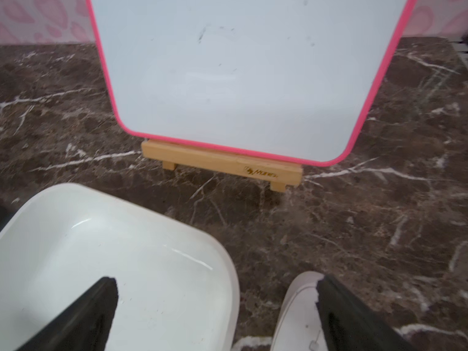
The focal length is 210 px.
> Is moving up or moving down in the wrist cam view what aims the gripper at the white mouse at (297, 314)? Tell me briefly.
Down, toward the white mouse at (297, 314).
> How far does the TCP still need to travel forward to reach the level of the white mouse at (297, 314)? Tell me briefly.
That'd be 5.1 cm.
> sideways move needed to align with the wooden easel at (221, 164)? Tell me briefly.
About 0.7 cm right.
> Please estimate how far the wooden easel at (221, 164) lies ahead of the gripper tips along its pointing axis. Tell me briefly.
Around 15.5 cm to go.
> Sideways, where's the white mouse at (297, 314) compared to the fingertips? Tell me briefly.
From here, 7.5 cm right.
